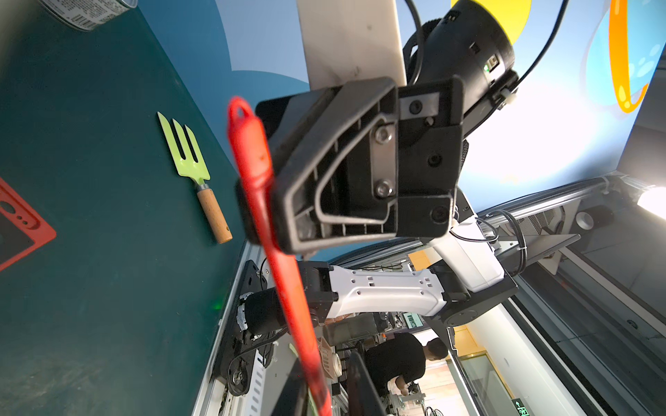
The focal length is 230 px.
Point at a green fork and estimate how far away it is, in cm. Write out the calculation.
Pixel: (190, 165)
Endpoints: (172, 119), (220, 243)
Apparent span = sqrt((220 - 172)**2 + (243 - 119)**2) = 133 px
True span ~ 18.4 cm
Depth = focal length * true span / apparent span = 230 * 18.4 / 133 = 31.8 cm
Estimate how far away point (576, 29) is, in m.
0.450
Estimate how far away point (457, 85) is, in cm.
10.0
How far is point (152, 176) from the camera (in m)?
0.277
